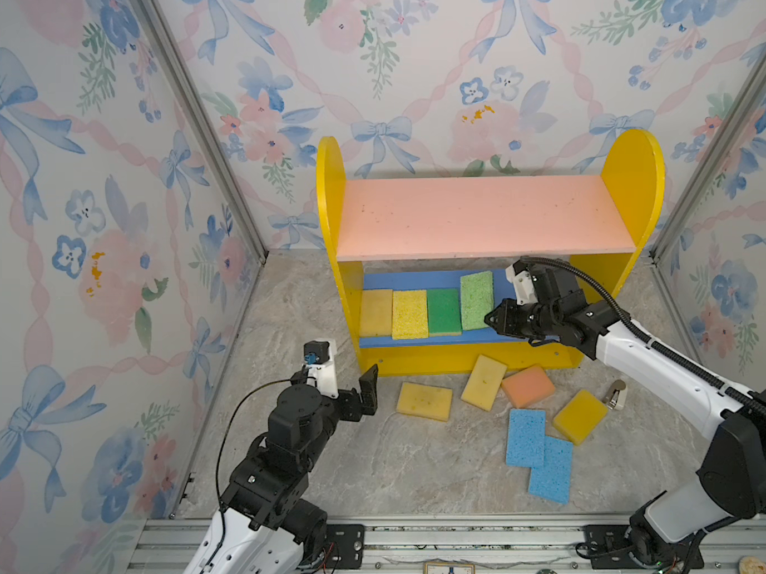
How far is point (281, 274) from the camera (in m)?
1.19
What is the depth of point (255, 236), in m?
1.20
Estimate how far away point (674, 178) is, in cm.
107.3
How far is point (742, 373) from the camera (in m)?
0.93
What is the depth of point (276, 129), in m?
0.97
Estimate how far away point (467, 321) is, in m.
0.86
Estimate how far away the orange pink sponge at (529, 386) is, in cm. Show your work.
Opposite edges: (510, 395), (548, 376)
Actual size ≈ 9.8 cm
Apparent size = √((548 − 510)² + (395 − 376)²) = 42 px
Focal length ≈ 420 px
Distance = focal length × actual size ÷ apparent size = 420 × 9.8 ÷ 42 = 98.0 cm
